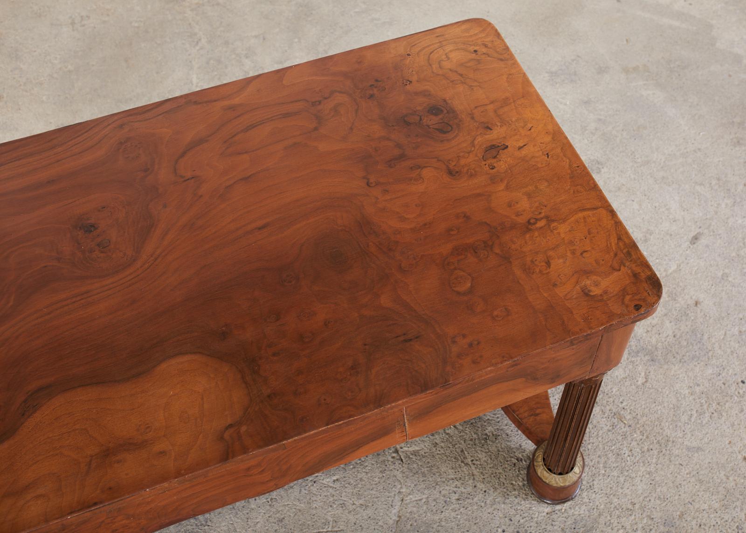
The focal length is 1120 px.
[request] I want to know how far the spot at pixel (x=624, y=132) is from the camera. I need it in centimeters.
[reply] About 274.0cm.
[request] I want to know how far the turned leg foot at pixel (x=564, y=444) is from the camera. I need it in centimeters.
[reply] About 205.4cm.
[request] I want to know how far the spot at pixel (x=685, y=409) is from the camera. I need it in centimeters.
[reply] About 227.7cm.
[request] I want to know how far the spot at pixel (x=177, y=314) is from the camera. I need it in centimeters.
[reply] About 178.1cm.
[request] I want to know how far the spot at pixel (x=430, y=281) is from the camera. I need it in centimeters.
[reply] About 177.9cm.
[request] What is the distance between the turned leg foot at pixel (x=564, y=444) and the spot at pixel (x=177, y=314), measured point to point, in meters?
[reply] About 0.758m.
